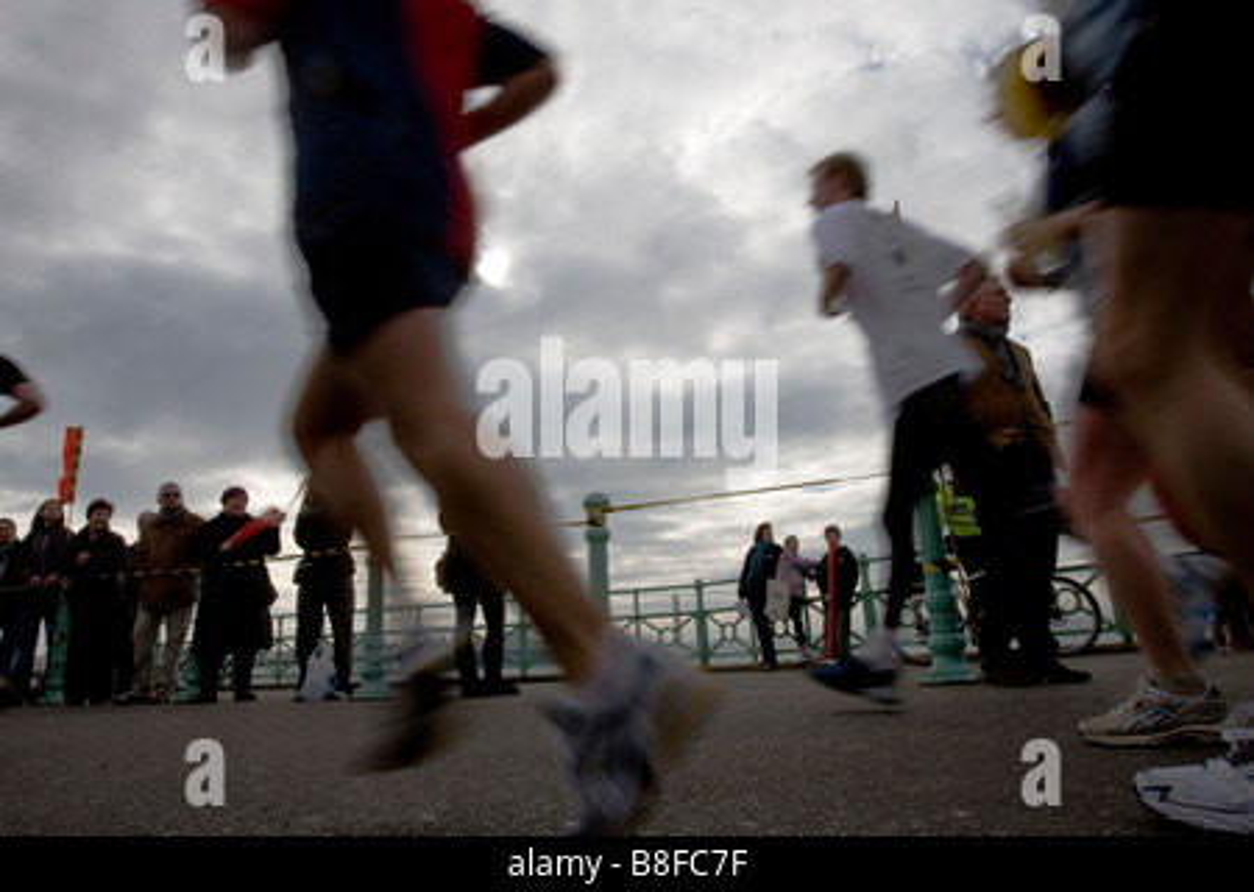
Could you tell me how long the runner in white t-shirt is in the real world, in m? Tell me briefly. 1.78 metres, roughly.
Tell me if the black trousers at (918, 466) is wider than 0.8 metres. No.
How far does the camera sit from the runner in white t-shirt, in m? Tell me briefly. Approximately 3.58 metres.
